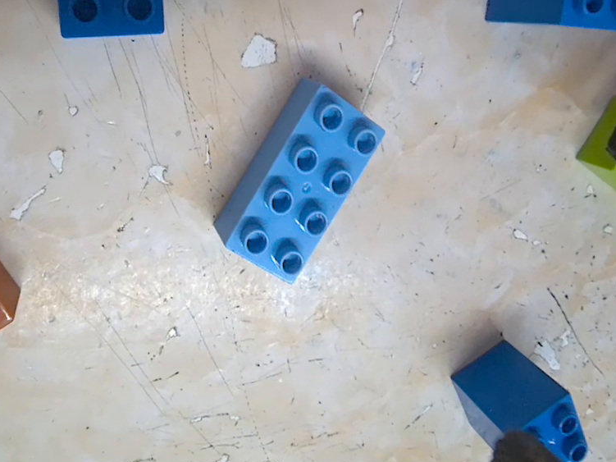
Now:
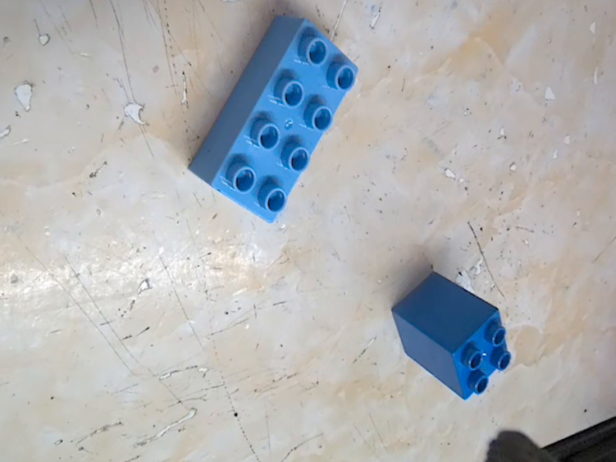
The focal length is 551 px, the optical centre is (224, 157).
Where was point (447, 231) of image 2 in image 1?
[520, 297]
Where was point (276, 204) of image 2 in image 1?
[293, 267]
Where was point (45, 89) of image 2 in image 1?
[75, 153]
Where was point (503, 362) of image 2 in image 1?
[578, 452]
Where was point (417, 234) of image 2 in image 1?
[480, 298]
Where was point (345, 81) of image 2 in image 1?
[367, 145]
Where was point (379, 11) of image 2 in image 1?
[421, 67]
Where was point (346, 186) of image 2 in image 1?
[389, 245]
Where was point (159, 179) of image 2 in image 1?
[184, 234]
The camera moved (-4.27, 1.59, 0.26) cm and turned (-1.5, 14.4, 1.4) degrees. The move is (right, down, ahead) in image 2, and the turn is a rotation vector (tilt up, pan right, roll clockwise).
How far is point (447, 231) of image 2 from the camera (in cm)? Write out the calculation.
In image 1: (520, 297)
Lens distortion: small, but non-square pixels can throw off triangulation
Depth ≈ 28.1 cm
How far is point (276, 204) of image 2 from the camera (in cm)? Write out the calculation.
In image 1: (293, 267)
Lens distortion: small, but non-square pixels can throw off triangulation
Depth ≈ 19.7 cm
